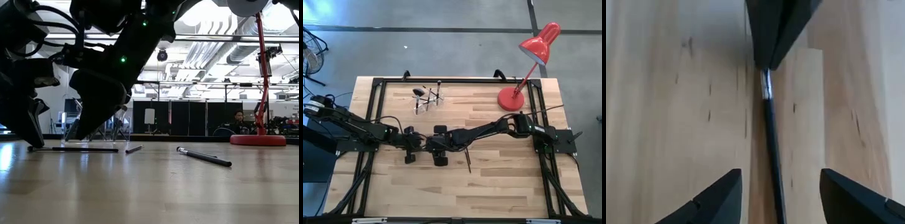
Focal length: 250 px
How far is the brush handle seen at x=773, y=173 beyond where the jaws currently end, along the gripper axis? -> 21 mm from the fingertips.
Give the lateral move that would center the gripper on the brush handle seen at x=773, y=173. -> It comes to 4 mm to the left.
